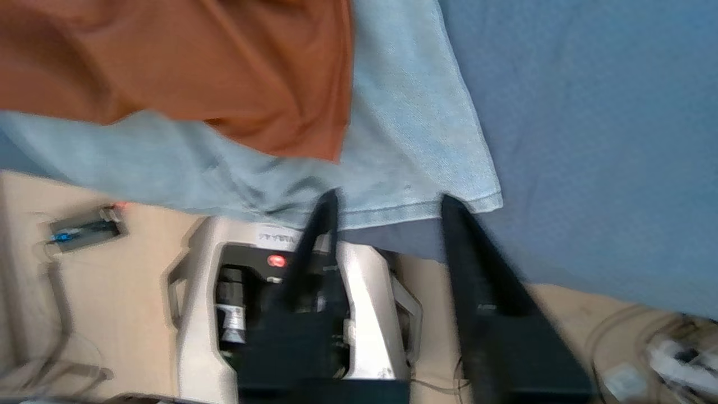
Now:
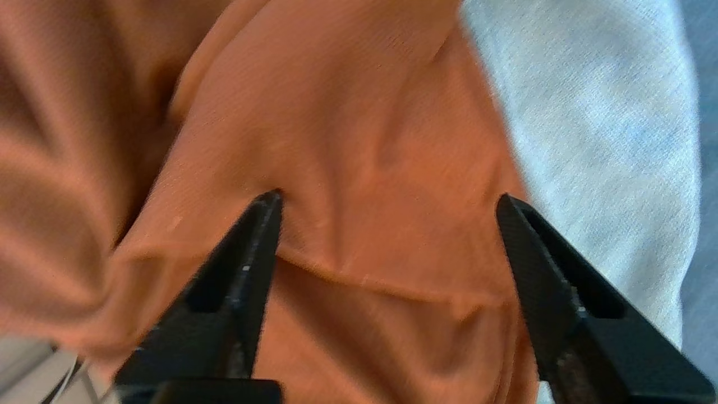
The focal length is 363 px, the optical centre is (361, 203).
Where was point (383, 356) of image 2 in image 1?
[267, 38]
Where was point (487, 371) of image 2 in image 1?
[332, 42]
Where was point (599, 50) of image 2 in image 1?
out of view
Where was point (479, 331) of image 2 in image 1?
[326, 17]
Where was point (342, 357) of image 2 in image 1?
[237, 24]
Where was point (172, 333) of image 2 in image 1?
on the gripper
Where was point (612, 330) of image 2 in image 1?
on the gripper
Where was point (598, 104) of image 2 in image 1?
out of view
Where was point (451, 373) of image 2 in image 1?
[311, 49]
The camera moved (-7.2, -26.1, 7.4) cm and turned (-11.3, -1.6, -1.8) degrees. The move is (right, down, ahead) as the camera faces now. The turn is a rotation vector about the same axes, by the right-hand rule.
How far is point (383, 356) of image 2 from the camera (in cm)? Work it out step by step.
Same point in image 1: (267, 38)
Lens distortion: small
Without the rotation = (267, 38) rotated by (11.3, 1.6, 1.8) degrees = (274, -60)
Parallax in y = -60 - 356 = -416 px
Pixels from centre = -60 - 203 = -263 px
Depth = (focal length * move down - pixels from centre * move ahead) / parallax = (363 * (-26.1) - (-263) * 7.4) / (-416) = (-9474.3 - (-1946.2)) / (-416) = -7528.1 / (-416) = 18.1 cm
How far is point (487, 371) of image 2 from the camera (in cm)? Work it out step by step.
Same point in image 1: (332, 42)
Lens distortion: small
Without the rotation = (332, 42) rotated by (11.3, 1.6, 1.8) degrees = (346, -54)
Parallax in y = -54 - 371 = -425 px
Pixels from centre = -54 - 203 = -257 px
Depth = (focal length * move down - pixels from centre * move ahead) / parallax = (363 * (-26.1) - (-257) * 7.4) / (-425) = (-9474.3 - (-1901.8)) / (-425) = -7572.5 / (-425) = 17.8 cm
